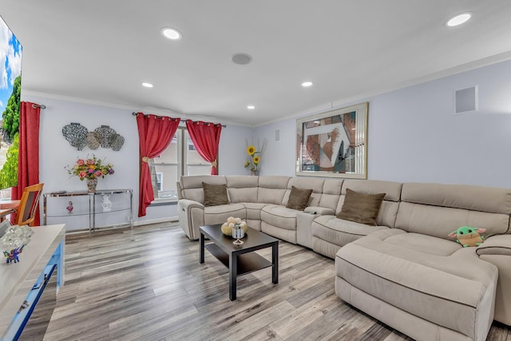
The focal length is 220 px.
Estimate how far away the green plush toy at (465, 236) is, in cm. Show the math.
Edges: (448, 234), (484, 239)
Real size ≈ 33.2 cm
Size in pixels = sqrt((484 - 448)^2 + (239 - 234)^2) = 36 px
Depth = focal length * real size / size in pixels = 220 * 33.2 / 36 = 202.9 cm
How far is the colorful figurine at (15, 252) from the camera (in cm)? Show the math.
Edges: (2, 251), (24, 245)
Real size ≈ 13.0 cm
Size in pixels = sqrt((24 - 2)^2 + (251 - 245)^2) = 23 px
Depth = focal length * real size / size in pixels = 220 * 13.0 / 23 = 124.3 cm
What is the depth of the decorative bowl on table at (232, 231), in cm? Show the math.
Edges: (241, 218), (233, 243)
Real size ≈ 28.0 cm
Size in pixels = sqrt((241 - 233)^2 + (243 - 218)^2) = 26 px
Depth = focal length * real size / size in pixels = 220 * 28.0 / 26 = 236.9 cm
